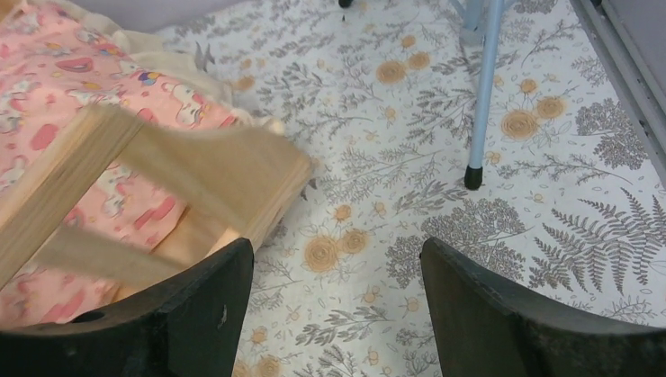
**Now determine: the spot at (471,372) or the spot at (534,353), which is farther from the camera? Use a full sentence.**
Of the two, the spot at (471,372) and the spot at (534,353), the farther is the spot at (471,372).

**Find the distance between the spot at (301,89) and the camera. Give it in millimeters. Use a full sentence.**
The estimated depth of the spot at (301,89) from the camera is 567 mm.

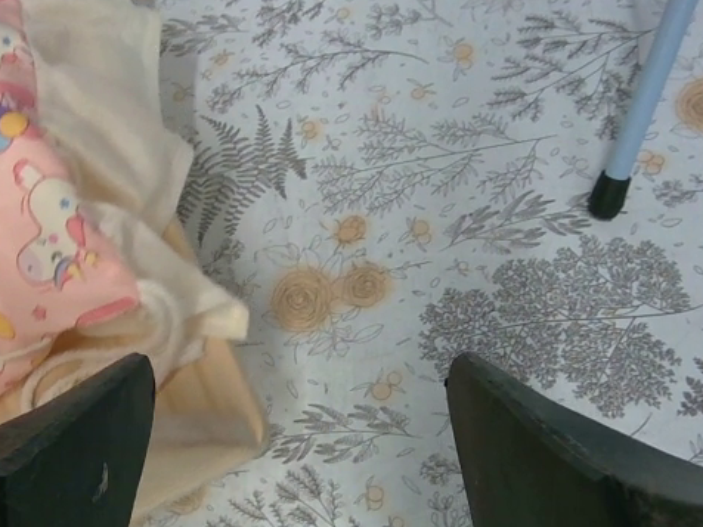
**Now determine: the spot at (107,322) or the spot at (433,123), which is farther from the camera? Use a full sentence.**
Of the two, the spot at (107,322) and the spot at (433,123), the farther is the spot at (433,123).

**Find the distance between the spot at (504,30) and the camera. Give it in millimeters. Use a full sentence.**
The estimated depth of the spot at (504,30) from the camera is 449 mm.

